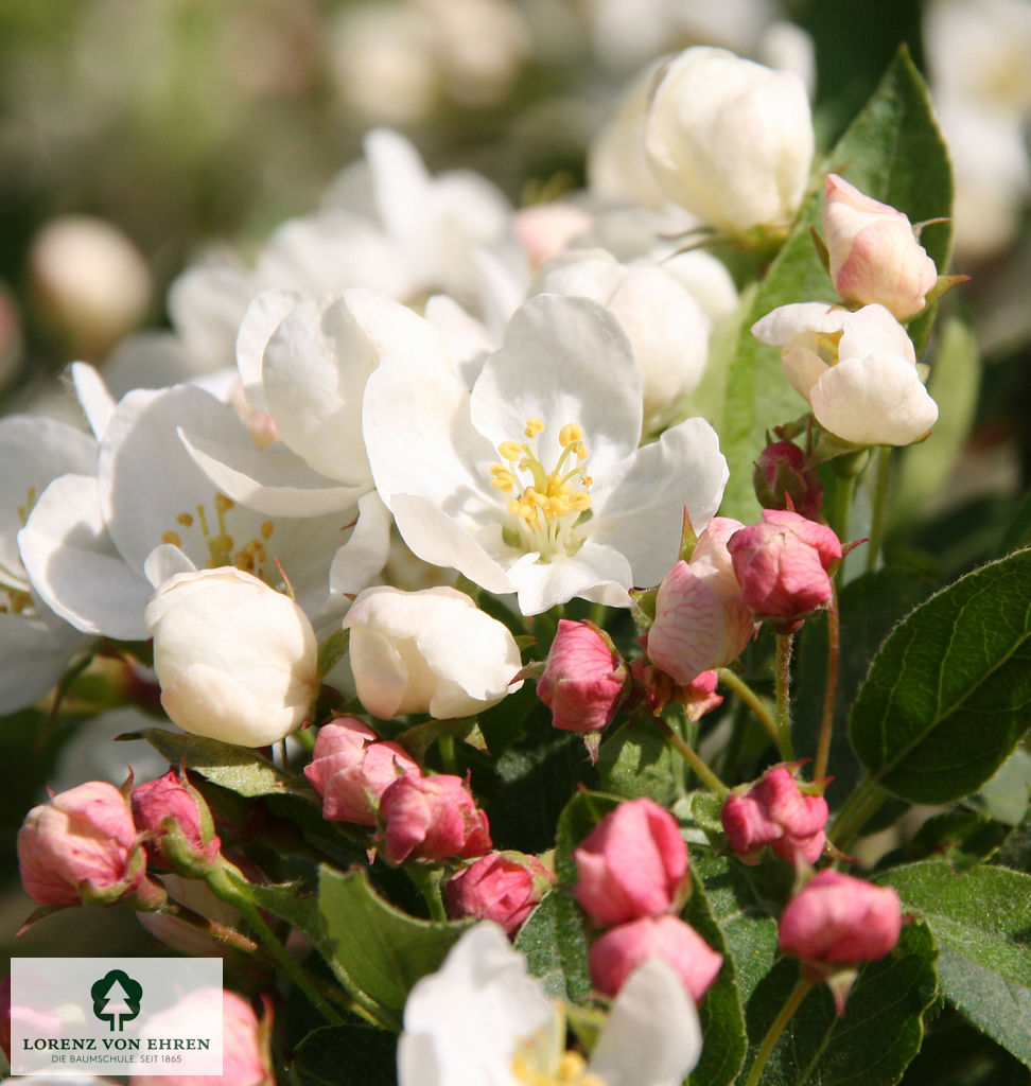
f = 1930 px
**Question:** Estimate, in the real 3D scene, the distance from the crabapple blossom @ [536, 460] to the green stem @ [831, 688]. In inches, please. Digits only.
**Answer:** 2

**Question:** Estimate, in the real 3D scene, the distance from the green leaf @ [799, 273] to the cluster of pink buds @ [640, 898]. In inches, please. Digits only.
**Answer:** 4

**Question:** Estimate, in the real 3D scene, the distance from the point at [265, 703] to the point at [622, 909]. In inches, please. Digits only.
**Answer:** 2

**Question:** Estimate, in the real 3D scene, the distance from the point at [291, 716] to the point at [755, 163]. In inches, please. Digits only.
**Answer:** 4

